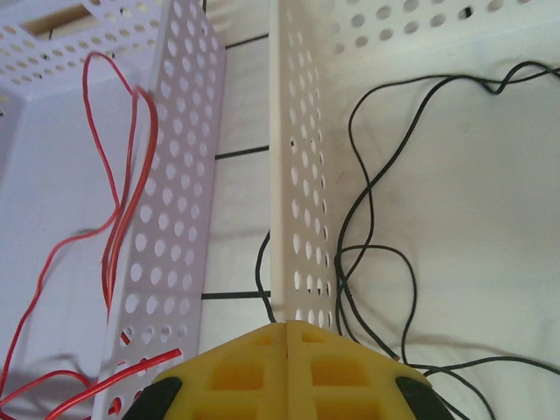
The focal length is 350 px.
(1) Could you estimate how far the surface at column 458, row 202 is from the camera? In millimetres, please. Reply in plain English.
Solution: 186 mm.
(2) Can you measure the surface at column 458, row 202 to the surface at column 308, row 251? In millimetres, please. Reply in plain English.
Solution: Looks like 91 mm.
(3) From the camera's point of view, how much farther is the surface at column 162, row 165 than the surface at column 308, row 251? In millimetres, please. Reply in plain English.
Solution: Just about 27 mm.
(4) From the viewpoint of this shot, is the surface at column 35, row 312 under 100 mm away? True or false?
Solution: False.
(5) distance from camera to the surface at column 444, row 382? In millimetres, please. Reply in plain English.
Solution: 166 mm from the camera.
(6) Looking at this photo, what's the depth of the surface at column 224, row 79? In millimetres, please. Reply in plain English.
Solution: It's 273 mm away.
